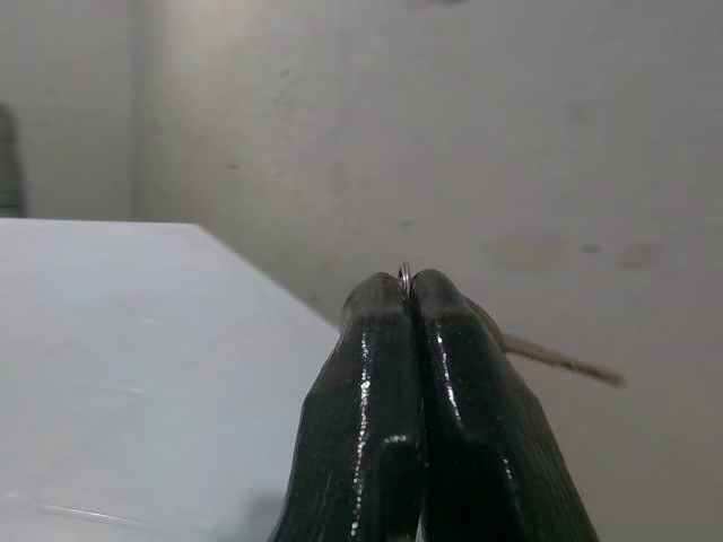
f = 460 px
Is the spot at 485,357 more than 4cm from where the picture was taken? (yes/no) yes
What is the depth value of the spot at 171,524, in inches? 9.7in
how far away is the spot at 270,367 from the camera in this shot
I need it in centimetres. 42.3cm
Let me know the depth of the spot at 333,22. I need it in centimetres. 78.9cm
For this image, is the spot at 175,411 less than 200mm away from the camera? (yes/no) no
